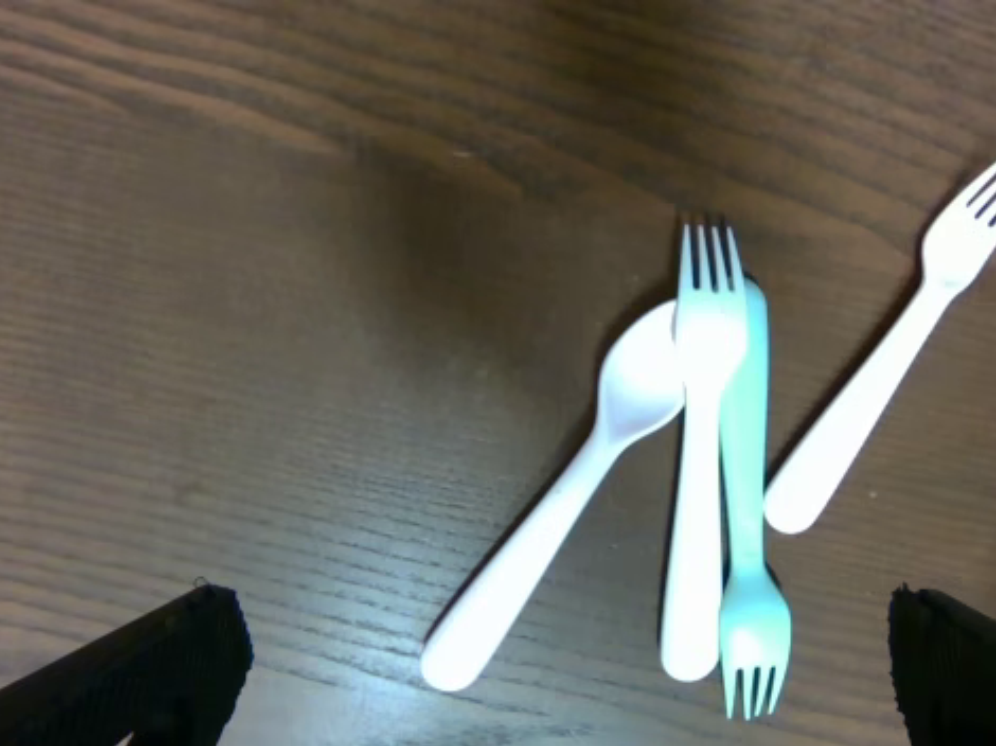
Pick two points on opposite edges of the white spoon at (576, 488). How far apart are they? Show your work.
True size ~ 14.4 cm
Endpoints: (449, 689), (673, 336)
Size in pixels = sqrt((673 - 449)**2 + (689 - 336)**2) = 418 px
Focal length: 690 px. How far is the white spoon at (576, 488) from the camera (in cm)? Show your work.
Depth = focal length * true size / size in pixels = 690 * 14.4 / 418 = 23.8 cm
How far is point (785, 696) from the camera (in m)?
0.255
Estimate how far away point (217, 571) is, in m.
0.233
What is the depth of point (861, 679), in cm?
25.8
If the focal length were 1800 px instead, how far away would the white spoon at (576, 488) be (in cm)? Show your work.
Depth = focal length * true size / size in pixels = 1800 * 14.4 / 418 = 62.0 cm
